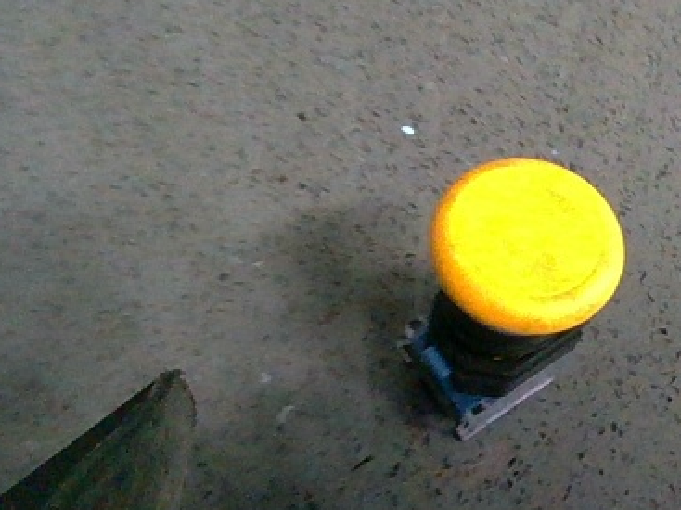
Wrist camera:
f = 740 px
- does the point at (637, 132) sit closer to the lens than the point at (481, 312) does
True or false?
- false
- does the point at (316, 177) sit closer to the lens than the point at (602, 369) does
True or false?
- false
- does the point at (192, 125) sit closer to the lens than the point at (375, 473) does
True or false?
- false
